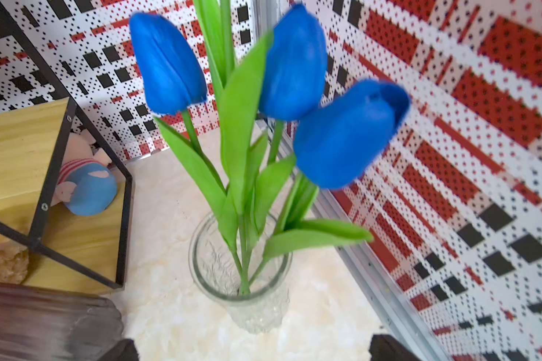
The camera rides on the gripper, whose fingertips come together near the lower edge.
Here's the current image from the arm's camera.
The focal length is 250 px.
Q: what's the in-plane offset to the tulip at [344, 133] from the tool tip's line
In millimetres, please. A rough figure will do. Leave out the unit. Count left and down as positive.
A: -33, -73
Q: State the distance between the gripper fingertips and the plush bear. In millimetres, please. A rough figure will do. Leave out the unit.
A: 410
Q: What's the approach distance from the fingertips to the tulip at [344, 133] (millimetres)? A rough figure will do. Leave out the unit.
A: 32
